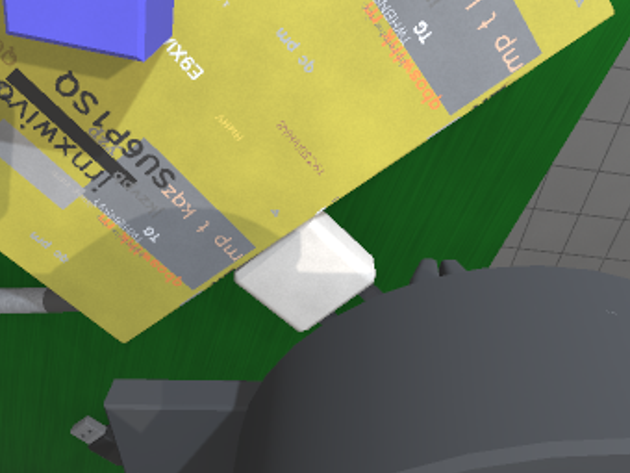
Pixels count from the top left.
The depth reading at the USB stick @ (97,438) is 0.277 m.
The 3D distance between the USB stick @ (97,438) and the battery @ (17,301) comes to 0.092 m.
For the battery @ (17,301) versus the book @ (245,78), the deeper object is the battery.
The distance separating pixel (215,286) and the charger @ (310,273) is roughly 0.049 m.
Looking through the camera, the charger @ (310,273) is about 0.206 m away.
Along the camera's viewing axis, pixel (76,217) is 0.183 m out.
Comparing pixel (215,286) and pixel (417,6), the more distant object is pixel (215,286).
